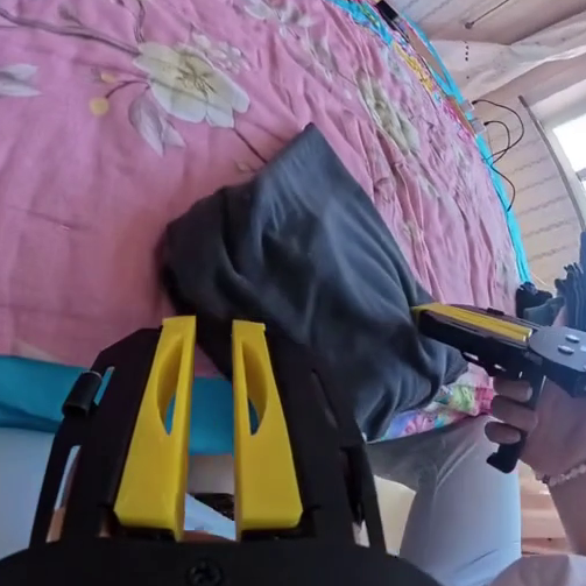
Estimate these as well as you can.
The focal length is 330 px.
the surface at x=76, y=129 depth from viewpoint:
16.1 centimeters.
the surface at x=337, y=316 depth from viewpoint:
22.7 centimeters.
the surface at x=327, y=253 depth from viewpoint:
21.8 centimeters.
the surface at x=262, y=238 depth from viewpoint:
18.5 centimeters.
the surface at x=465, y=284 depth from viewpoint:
51.3 centimeters.
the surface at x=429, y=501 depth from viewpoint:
46.4 centimeters.
